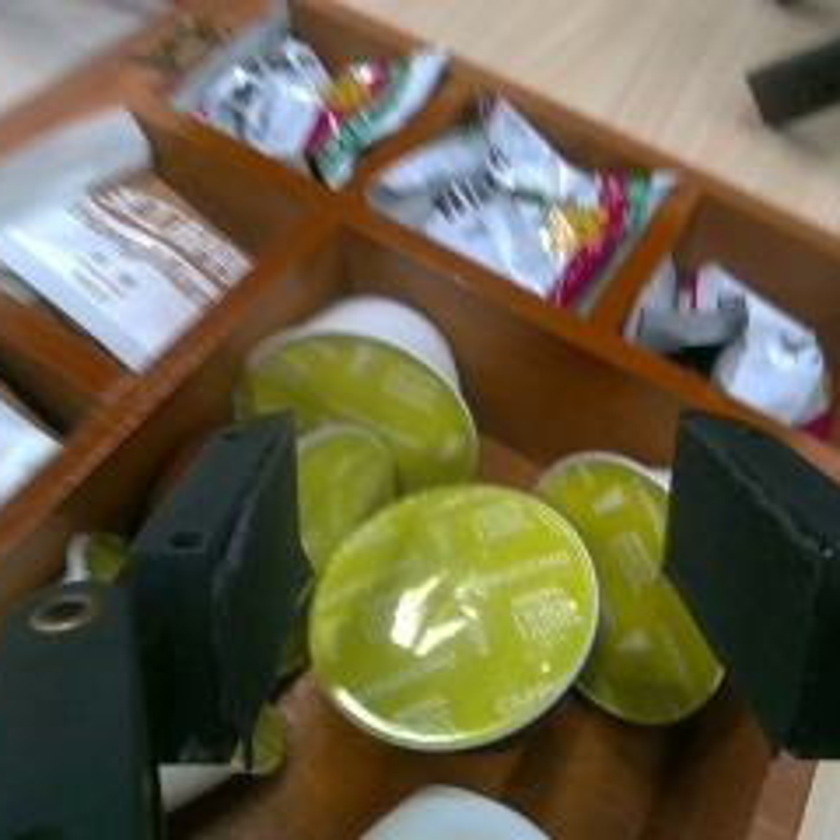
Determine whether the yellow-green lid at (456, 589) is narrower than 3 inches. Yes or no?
yes
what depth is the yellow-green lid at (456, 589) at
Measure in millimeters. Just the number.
138
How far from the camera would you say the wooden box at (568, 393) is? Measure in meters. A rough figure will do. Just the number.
0.17
